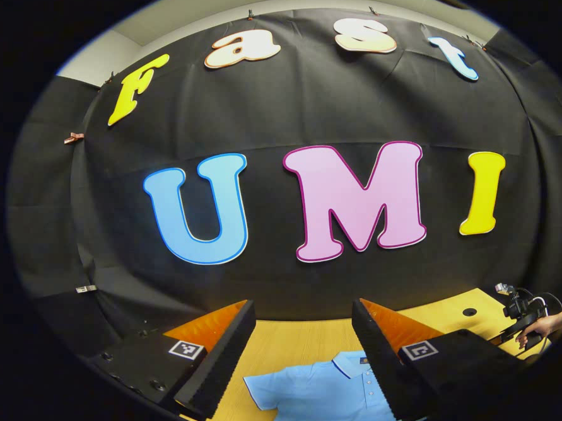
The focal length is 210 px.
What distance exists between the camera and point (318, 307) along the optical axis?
1.707ft

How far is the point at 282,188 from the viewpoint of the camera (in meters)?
0.44

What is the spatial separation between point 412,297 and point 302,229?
0.45 m

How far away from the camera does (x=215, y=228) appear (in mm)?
474

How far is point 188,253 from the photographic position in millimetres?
497

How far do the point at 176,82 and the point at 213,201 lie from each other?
0.45m

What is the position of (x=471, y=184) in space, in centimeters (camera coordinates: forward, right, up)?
(35.2, 51.3, 8.4)

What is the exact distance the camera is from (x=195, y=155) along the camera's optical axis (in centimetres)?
44.5

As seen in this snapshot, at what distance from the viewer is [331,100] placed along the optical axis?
0.40m

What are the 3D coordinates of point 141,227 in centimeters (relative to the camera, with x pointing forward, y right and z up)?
(50.2, -43.2, -5.9)

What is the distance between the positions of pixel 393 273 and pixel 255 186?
0.44 m

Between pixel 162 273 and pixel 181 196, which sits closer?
pixel 181 196

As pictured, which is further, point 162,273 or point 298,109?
point 162,273

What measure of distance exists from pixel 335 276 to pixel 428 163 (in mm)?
407

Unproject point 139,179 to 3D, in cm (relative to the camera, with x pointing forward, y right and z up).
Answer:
(46.7, -41.8, 9.9)

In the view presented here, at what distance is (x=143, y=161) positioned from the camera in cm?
45.8

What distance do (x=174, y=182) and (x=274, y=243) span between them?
30.9cm

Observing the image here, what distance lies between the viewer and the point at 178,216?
47.3cm

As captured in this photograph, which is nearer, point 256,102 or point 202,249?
point 256,102

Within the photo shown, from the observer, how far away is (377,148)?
395 millimetres

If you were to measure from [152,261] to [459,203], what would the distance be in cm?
93.2
